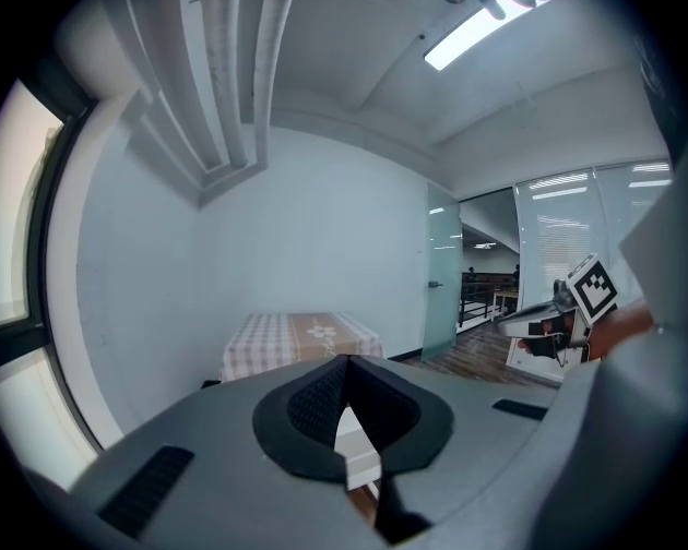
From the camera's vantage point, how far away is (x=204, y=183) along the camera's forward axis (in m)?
1.017

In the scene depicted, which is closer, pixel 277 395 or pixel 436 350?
pixel 277 395

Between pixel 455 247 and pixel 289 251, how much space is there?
7.499 ft

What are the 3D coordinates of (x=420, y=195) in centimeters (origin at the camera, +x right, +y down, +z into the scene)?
(101.5, -105.0, 194.0)

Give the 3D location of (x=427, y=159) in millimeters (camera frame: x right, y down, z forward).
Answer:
(1318, -1830, 2130)

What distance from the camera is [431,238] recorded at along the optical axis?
1.968 metres

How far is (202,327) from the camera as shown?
1.049m

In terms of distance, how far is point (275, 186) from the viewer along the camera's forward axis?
4.128ft

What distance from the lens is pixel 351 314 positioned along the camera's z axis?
5.124ft

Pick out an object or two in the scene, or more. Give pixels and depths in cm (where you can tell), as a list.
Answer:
- chair (357, 445)
- table (298, 341): 78.6 cm

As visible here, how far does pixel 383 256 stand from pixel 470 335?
2.452m

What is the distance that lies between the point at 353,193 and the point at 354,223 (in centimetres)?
31.0

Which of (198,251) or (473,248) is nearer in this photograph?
(198,251)

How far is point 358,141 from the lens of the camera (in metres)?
1.616

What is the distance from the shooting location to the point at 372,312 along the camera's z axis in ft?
5.454

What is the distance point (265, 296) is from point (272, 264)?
0.864 feet

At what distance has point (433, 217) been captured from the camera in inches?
78.68

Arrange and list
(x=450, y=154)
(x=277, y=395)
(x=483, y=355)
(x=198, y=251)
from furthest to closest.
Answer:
(x=450, y=154) → (x=483, y=355) → (x=198, y=251) → (x=277, y=395)
